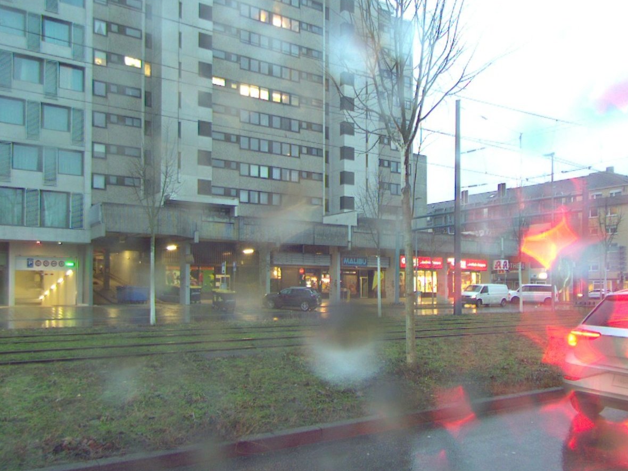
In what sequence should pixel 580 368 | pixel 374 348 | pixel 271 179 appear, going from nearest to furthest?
pixel 580 368, pixel 374 348, pixel 271 179

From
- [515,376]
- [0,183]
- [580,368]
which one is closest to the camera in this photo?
[580,368]

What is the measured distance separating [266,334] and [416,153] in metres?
5.96

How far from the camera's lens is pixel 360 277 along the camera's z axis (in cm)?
5959

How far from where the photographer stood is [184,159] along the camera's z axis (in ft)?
162

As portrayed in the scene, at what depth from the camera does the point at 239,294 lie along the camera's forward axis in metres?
48.2

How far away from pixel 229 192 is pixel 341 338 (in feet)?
148

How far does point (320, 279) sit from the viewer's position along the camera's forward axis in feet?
177

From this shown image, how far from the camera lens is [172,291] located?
4122cm

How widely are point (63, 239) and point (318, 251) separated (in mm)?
21555

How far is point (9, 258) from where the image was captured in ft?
110

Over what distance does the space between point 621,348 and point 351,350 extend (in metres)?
4.95

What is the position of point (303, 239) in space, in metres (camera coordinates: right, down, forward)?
(-0.98, 0.35, 43.98)

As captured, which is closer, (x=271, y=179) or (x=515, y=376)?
(x=515, y=376)

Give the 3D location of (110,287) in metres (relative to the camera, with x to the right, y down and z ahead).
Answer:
(-18.22, 4.40, 45.17)

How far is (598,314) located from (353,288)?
4891cm

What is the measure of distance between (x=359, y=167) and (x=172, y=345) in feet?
178

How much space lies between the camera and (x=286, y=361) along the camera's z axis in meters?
8.34

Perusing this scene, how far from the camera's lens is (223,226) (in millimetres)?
39718

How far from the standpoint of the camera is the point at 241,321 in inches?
631

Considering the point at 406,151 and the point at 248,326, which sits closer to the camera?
the point at 406,151

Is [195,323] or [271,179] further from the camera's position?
[271,179]

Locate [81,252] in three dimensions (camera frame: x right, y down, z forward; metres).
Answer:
(-16.75, 1.13, 36.17)
